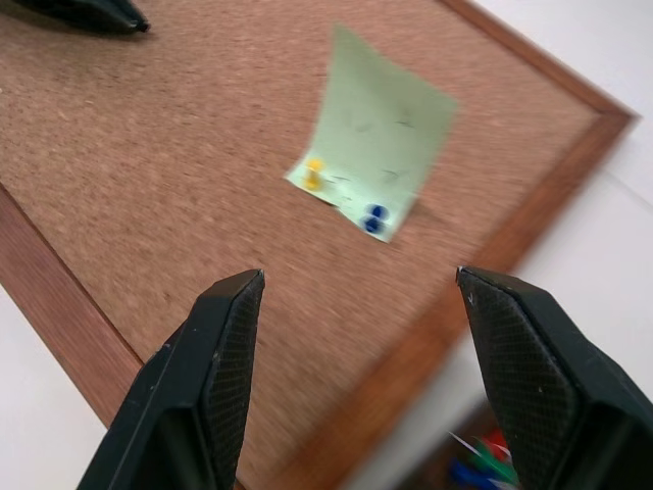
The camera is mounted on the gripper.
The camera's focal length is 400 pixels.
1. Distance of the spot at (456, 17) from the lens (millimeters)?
252
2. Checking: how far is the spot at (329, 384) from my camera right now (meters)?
0.134
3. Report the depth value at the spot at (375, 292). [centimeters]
15.3
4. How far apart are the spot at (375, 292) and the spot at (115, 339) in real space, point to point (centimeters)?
9.2
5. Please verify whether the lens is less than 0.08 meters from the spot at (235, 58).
no
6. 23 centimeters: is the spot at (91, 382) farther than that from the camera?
no
